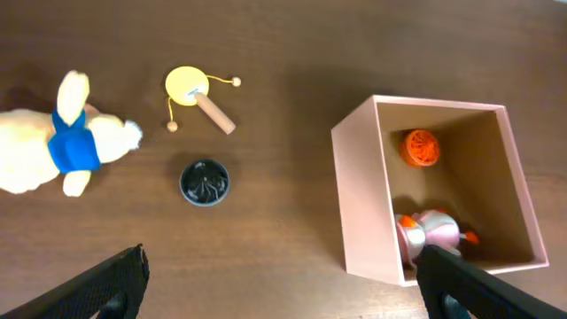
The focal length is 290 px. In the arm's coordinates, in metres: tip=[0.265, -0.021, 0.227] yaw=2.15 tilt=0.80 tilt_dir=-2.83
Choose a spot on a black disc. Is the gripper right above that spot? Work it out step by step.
Black disc: pixel (204, 181)
Where the gripper would land: (226, 254)
Offset right in the image ≈ -0.031 m
Offset up in the image ≈ 0.074 m
Image right, in the arm's axes = (cos(yaw), sin(yaw)) = (cos(2.15), sin(2.15)) = (-0.547, 0.837)
Image up, in the arm's axes = (-sin(yaw), cos(yaw)) = (-0.837, -0.547)
Move = offset right × image right + offset up × image up = -0.031 × (-0.547, 0.837) + 0.074 × (-0.837, -0.547) = (-0.045, -0.066) m
Goal = tip + move = (0.265, -0.021) + (-0.045, -0.066) = (0.220, -0.087) m
Distance to move = √((-0.045)² + (-0.066)²) = 0.080 m
Lined up (within 0.02 m)? 0.080 ≥ 0.02, so no
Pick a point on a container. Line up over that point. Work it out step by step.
Container: pixel (363, 204)
Where the gripper would land: (226, 254)
Offset right in the image ≈ 0.140 m
Offset up in the image ≈ 0.053 m
Image right, in the arm's axes = (cos(yaw), sin(yaw)) = (cos(2.15), sin(2.15)) = (-0.547, 0.837)
Image up, in the arm's axes = (-sin(yaw), cos(yaw)) = (-0.837, -0.547)
Move = offset right × image right + offset up × image up = 0.140 × (-0.547, 0.837) + 0.053 × (-0.837, -0.547) = (-0.121, 0.088) m
Goal = tip + move = (0.265, -0.021) + (-0.121, 0.088) = (0.144, 0.067) m
Distance to move = √((-0.121)² + 0.088²) = 0.150 m
Lined up already (within 0.02 m)? 0.150 ≥ 0.02, so no
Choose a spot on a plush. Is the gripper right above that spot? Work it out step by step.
Plush: pixel (53, 145)
Where the gripper would land: (226, 254)
Offset right in the image ≈ -0.161 m
Offset up in the image ≈ 0.090 m
Image right, in the arm's axes = (cos(yaw), sin(yaw)) = (cos(2.15), sin(2.15)) = (-0.547, 0.837)
Image up, in the arm's axes = (-sin(yaw), cos(yaw)) = (-0.837, -0.547)
Move = offset right × image right + offset up × image up = -0.161 × (-0.547, 0.837) + 0.090 × (-0.837, -0.547) = (0.013, -0.184) m
Goal = tip + move = (0.265, -0.021) + (0.013, -0.184) = (0.278, -0.205) m
Distance to move = √(0.013² + (-0.184)²) = 0.184 m
Lined up (within 0.02 m)? 0.184 ≥ 0.02, so no
